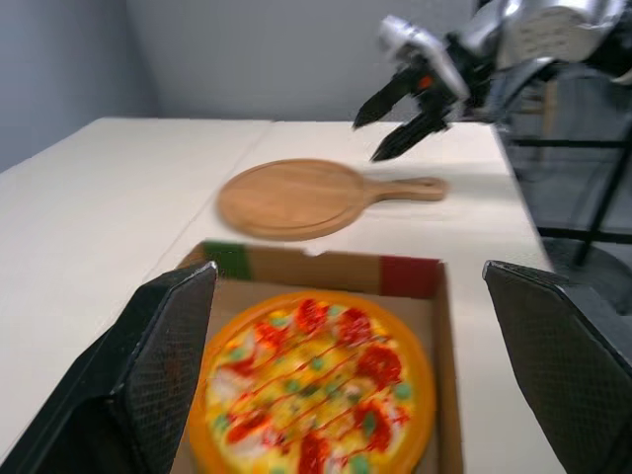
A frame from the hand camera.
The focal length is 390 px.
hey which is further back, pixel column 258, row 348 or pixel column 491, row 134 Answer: Pixel column 491, row 134
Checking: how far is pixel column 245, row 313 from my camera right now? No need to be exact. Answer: About 32 cm
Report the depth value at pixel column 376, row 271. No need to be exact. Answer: About 34 cm
